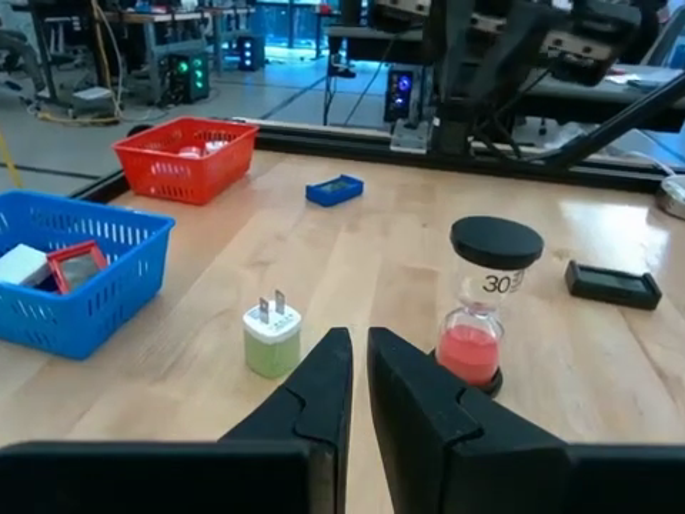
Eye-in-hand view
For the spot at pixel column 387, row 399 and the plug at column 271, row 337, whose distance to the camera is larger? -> plug at column 271, row 337
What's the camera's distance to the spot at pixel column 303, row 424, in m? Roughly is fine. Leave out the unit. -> 0.06
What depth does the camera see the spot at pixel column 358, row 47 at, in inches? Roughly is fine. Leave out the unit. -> 43
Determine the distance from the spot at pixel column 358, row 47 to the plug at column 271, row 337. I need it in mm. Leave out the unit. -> 988
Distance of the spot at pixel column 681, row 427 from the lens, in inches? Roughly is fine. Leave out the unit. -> 11
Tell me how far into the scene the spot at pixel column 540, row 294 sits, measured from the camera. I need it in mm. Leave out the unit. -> 386
